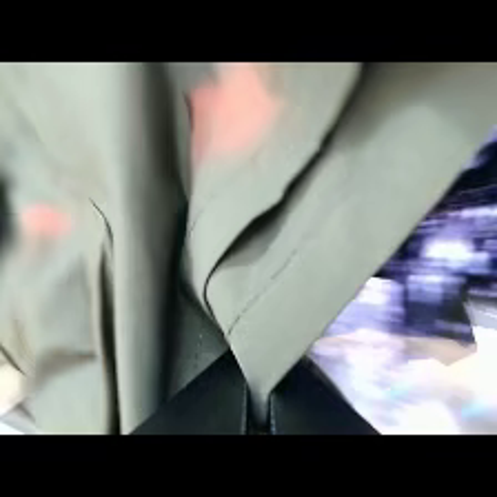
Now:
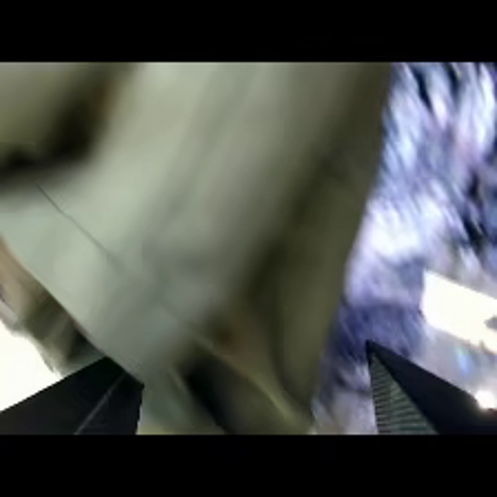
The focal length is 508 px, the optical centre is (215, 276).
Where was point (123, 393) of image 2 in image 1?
on the gripper
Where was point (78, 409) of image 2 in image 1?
on the gripper
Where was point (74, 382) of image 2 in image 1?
on the gripper
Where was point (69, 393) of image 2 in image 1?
on the gripper
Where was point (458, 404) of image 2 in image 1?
on the gripper
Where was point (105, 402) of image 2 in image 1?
on the gripper
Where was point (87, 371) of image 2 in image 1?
on the gripper
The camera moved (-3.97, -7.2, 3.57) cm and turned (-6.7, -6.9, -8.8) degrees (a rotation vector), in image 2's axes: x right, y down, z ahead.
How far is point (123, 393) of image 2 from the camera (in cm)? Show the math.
Match in image 1: it moves with the camera, so can't triangulate
Depth by eye ≈ 14.2 cm
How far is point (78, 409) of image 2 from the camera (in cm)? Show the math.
Match in image 1: it moves with the camera, so can't triangulate
Depth by eye ≈ 11.7 cm
